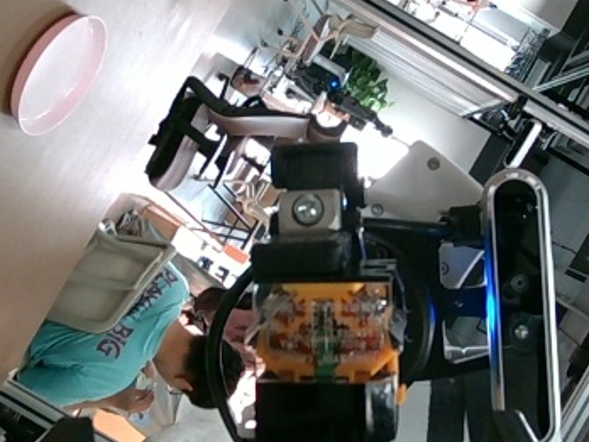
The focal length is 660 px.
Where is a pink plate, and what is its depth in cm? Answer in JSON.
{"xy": [58, 70], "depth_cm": 90.5}
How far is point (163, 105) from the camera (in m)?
1.520
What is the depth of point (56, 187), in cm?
116.8
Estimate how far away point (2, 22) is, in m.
0.738
